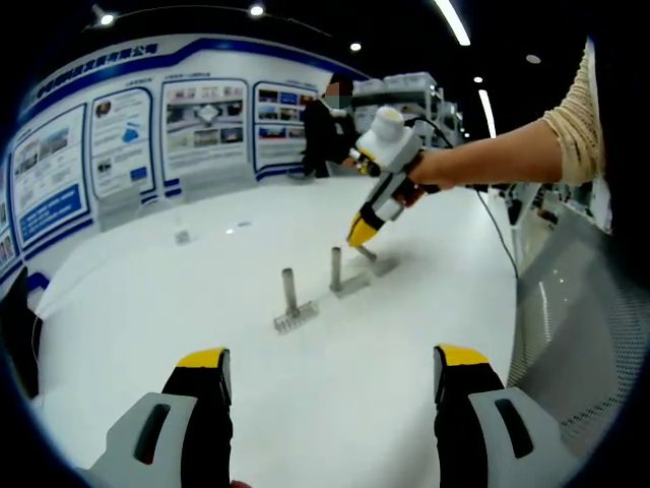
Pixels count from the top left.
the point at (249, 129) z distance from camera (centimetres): 195.8
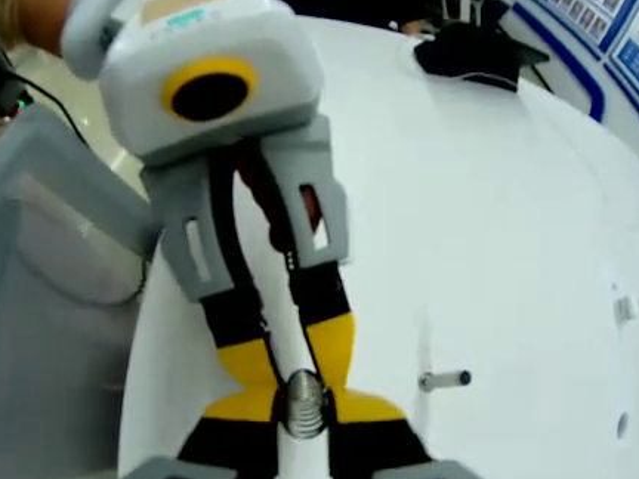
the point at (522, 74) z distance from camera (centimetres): 214.6
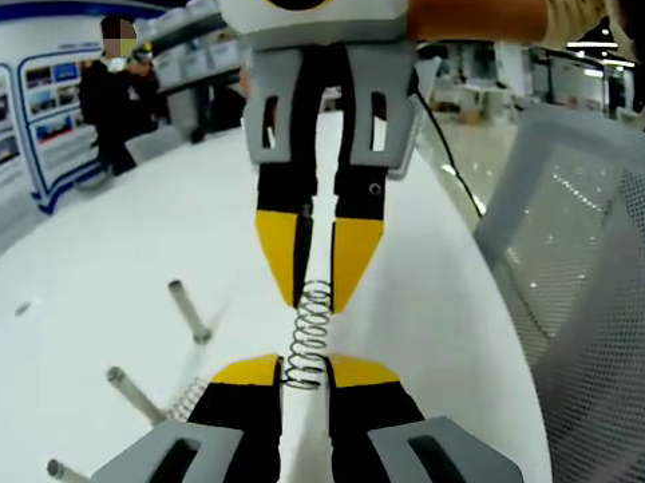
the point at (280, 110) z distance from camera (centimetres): 12.0
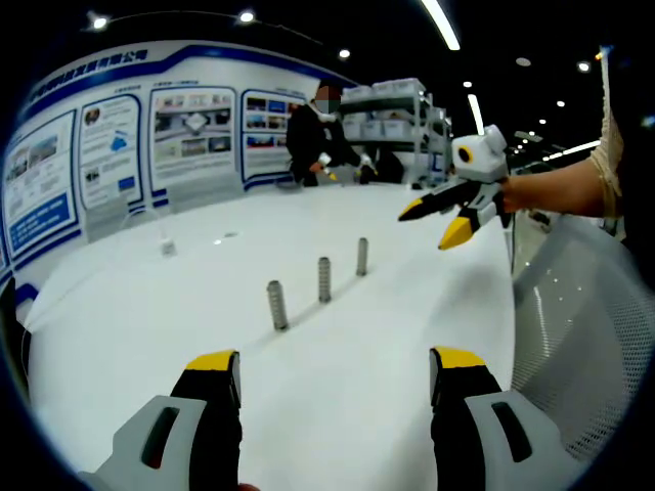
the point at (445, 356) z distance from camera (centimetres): 8.8
